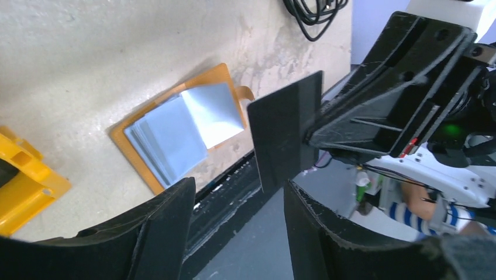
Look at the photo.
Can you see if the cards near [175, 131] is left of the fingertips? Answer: Yep.
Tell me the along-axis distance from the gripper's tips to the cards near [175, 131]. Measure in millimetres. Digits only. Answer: 129
